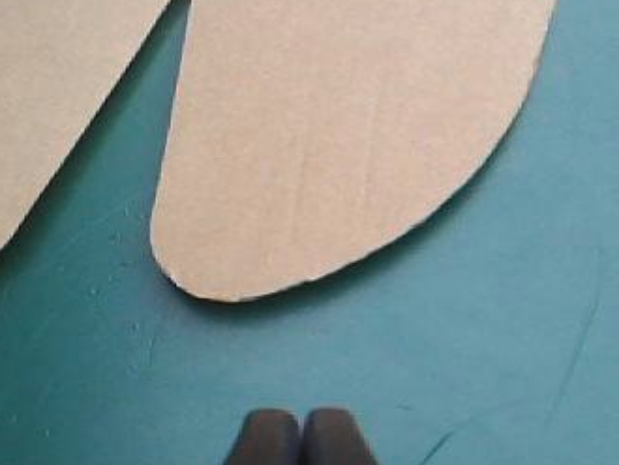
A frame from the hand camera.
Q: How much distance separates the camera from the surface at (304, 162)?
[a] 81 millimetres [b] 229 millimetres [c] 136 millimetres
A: [b] 229 millimetres
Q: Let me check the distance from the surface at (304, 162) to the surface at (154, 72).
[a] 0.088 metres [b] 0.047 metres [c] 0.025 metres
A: [b] 0.047 metres
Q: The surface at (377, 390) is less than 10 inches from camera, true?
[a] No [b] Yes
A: [b] Yes
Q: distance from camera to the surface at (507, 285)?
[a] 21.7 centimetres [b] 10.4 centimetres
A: [a] 21.7 centimetres
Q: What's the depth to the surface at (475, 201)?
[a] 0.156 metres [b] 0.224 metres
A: [b] 0.224 metres
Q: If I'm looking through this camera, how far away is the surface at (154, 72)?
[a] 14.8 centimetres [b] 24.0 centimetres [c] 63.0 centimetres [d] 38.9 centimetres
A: [b] 24.0 centimetres
